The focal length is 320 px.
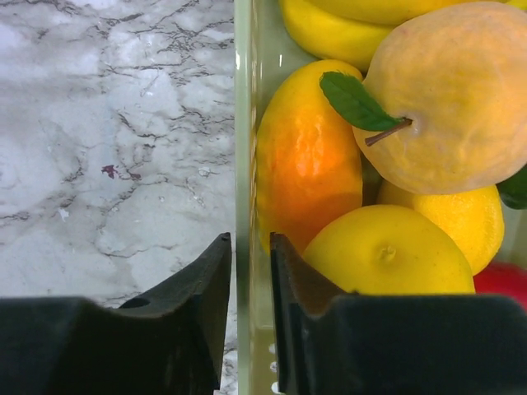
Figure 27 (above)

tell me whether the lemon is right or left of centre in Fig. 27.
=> right
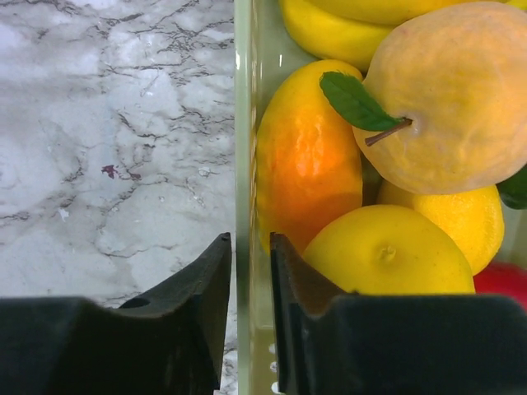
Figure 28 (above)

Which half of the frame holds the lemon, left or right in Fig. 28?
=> right
